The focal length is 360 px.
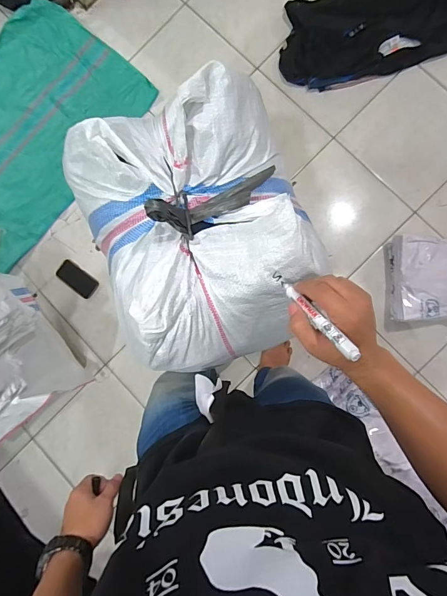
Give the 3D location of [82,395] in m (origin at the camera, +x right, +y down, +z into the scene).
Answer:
(-0.535, 0.370, 1.421)

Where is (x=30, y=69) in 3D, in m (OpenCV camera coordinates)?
(-0.788, -0.937, 1.459)

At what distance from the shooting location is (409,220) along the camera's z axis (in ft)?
4.16

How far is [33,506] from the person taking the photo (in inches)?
58.44

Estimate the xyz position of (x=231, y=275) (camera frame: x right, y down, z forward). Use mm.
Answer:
(12, -32, 483)

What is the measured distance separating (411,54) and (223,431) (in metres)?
1.52

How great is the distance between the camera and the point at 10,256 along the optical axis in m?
1.44

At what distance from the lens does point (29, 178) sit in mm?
1475

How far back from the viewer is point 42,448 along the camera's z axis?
56.76 inches

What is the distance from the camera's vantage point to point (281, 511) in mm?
308

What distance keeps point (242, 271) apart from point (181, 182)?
0.521 ft

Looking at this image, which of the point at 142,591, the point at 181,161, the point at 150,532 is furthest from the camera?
the point at 181,161

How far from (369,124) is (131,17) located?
1.05 metres

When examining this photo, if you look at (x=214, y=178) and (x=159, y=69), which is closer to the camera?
(x=214, y=178)

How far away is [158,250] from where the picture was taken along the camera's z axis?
0.50m

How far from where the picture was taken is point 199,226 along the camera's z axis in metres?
0.52

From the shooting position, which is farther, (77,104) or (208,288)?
(77,104)

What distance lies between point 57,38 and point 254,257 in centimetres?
156.6

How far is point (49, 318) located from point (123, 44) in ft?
3.74

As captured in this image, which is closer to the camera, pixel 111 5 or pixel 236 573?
pixel 236 573

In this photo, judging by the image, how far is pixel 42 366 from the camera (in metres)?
1.19

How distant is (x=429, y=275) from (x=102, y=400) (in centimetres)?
125.6

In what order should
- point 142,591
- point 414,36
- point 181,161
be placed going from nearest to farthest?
point 142,591
point 181,161
point 414,36
